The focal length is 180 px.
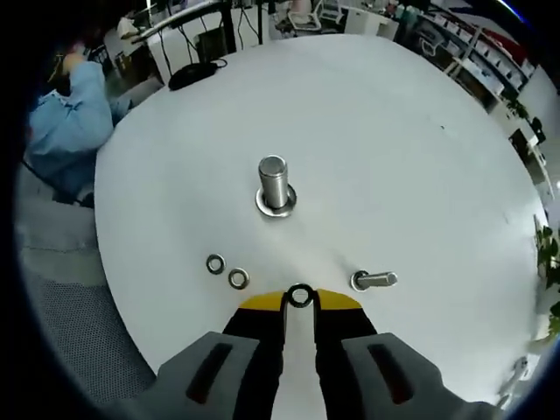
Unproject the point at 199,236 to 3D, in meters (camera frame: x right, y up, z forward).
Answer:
(-0.092, -0.028, 0.164)

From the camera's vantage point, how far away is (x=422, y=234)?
16.9 cm

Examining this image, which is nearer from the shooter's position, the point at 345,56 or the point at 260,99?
the point at 260,99

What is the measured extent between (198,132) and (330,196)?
0.642 feet

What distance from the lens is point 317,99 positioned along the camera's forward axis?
24.4cm

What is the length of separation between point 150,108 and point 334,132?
367 millimetres

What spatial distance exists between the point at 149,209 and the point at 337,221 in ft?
0.71

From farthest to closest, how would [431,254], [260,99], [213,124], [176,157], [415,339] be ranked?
[260,99] > [213,124] > [176,157] > [431,254] > [415,339]

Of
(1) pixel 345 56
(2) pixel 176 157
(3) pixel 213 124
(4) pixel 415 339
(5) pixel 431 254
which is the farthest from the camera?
(1) pixel 345 56

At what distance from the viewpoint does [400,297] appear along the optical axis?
0.474ft

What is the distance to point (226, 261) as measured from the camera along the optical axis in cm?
15.7

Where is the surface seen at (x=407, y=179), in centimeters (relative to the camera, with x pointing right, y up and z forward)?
(14.0, 3.6, 19.4)

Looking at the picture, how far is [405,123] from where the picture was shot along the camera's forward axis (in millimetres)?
236

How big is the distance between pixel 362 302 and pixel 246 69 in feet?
1.39

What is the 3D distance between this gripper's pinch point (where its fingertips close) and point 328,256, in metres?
0.04

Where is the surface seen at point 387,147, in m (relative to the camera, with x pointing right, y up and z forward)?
(0.124, 0.081, 0.212)

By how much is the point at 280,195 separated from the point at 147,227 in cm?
16.5

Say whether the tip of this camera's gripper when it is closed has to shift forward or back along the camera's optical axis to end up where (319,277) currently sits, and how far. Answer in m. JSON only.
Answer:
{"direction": "forward", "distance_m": 0.026}

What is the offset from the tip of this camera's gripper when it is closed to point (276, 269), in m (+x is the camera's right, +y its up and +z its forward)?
(-0.026, 0.002, 0.028)

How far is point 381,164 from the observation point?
7.87 inches

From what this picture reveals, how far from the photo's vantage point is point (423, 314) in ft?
0.45

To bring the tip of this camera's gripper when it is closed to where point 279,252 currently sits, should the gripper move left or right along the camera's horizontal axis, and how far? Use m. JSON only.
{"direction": "left", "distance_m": 0.023}

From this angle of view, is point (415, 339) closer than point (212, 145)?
Yes

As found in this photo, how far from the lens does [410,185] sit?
192 mm

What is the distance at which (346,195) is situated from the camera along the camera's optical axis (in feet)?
0.60

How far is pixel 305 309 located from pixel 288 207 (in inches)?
3.59
